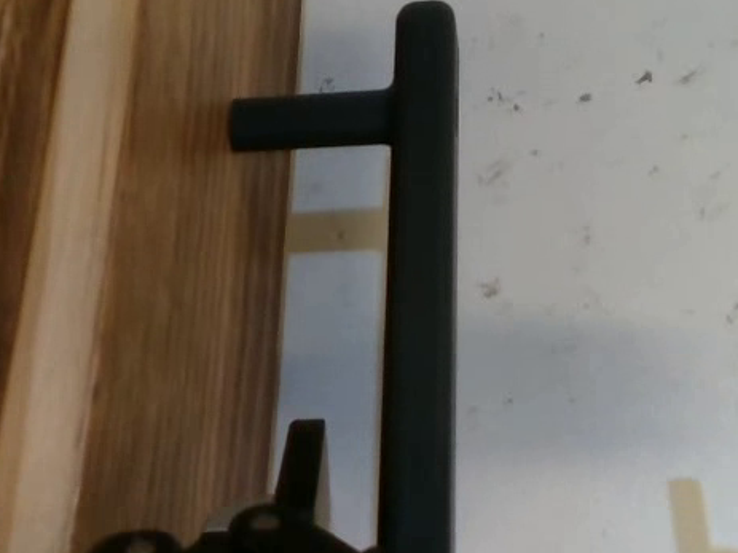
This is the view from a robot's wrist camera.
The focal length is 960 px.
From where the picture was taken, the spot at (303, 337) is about 28.6cm away.
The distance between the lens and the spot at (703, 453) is 25.0cm.
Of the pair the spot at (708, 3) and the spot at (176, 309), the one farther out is the spot at (708, 3).
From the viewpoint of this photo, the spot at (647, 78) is 29.4cm away.
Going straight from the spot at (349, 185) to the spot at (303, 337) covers 5.1cm.
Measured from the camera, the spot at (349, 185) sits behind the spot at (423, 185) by 7.9cm.
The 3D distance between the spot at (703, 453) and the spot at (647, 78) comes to 11.4cm.
